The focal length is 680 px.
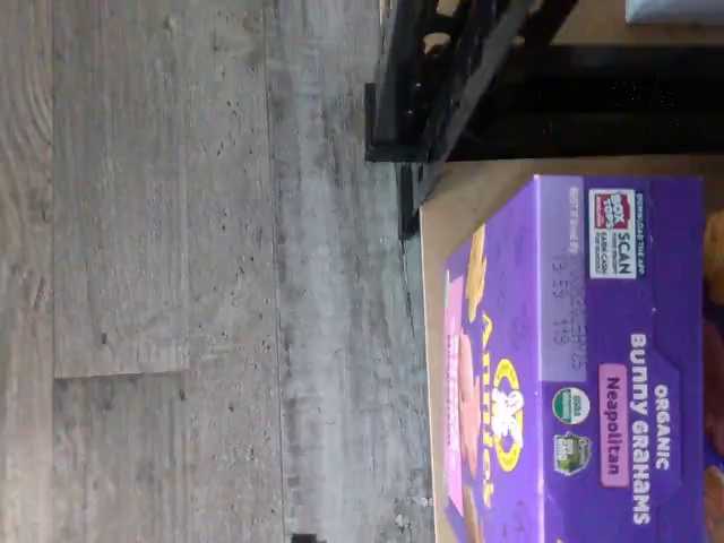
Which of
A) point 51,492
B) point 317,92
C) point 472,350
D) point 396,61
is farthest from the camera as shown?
point 317,92

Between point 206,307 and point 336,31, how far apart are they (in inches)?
8.35

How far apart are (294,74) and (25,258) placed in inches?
8.49

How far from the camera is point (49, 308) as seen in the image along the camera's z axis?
17.37 inches

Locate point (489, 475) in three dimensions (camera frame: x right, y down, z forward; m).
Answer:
(0.040, 0.066, 0.234)

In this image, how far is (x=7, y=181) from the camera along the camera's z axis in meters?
0.45

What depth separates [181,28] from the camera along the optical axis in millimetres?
471

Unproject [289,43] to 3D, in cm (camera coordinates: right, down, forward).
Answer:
(-5.7, -16.7, 47.6)

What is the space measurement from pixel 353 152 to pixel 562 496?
0.33 m

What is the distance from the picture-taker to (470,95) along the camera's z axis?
0.24 meters

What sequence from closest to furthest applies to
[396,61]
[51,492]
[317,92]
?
[396,61], [51,492], [317,92]

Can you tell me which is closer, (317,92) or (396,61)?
(396,61)

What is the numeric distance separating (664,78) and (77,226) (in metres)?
0.36

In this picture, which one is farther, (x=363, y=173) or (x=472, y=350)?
(x=363, y=173)

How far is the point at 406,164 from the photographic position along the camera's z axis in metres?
0.45

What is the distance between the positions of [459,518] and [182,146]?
11.85 inches

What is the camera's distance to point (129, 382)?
438 millimetres

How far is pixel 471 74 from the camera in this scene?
0.792ft

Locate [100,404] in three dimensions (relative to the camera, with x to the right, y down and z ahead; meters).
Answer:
(-0.172, 0.076, 0.435)

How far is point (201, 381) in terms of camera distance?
1.449 feet

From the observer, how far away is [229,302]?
0.45 metres

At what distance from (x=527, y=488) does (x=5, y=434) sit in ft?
1.19

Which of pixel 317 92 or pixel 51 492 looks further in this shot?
pixel 317 92
